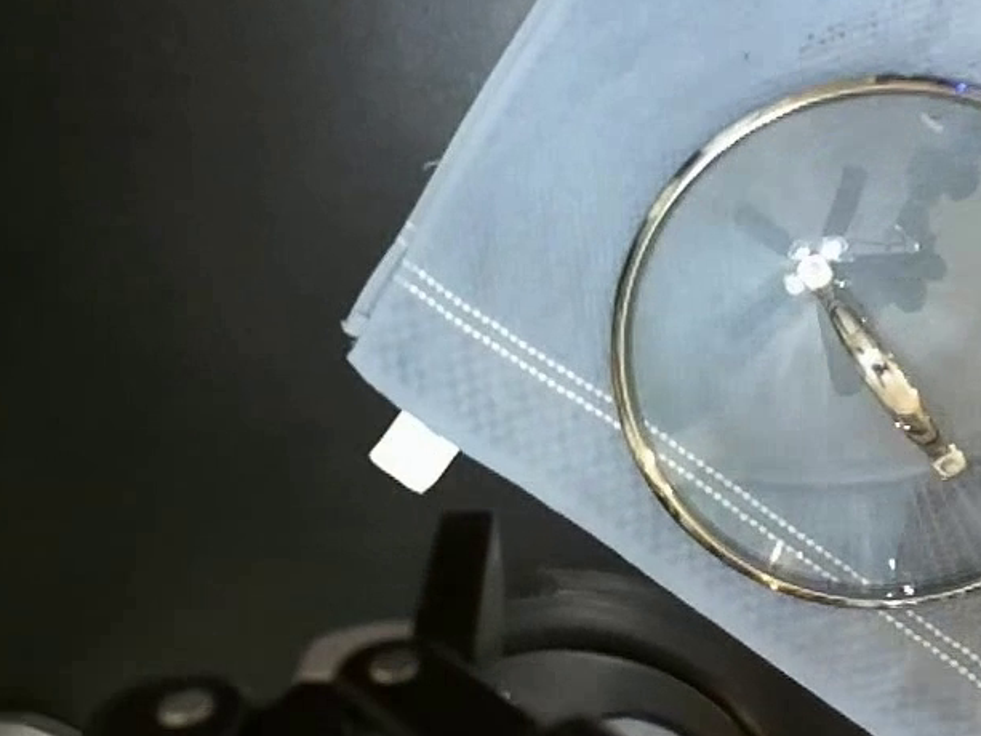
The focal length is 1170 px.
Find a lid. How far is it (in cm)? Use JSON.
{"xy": [949, 333], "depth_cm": 54.0}
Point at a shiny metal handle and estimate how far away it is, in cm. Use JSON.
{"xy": [885, 376], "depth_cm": 48.1}
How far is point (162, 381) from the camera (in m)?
0.620
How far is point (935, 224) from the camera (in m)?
0.529
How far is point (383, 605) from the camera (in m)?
0.632
